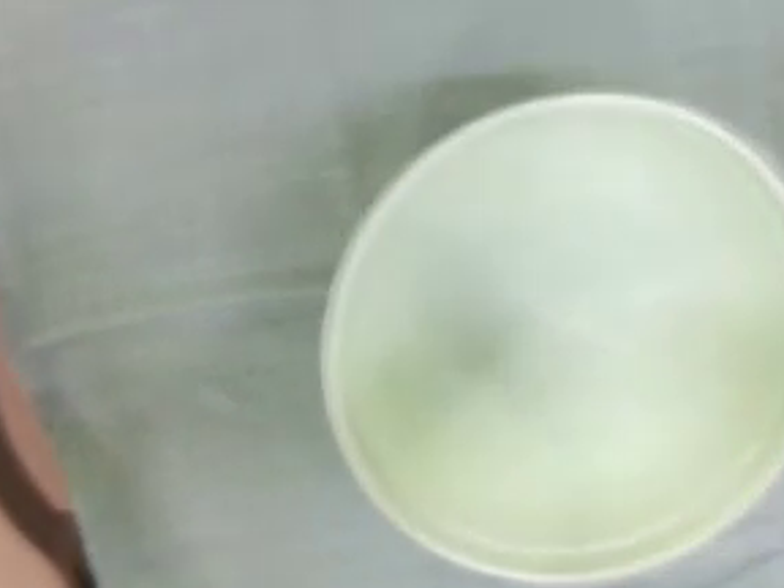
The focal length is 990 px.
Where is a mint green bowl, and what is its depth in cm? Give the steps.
Location: (578, 314)
Edges: (575, 96), (575, 581)
Size in pixels = 581 − 96 = 485 px
True size ≈ 12.3 cm
Depth = focal length × true size ÷ size in pixels = 990 × 12.3 ÷ 485 = 25.1 cm
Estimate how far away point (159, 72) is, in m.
0.243
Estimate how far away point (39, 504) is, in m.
0.263
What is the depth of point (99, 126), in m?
0.242
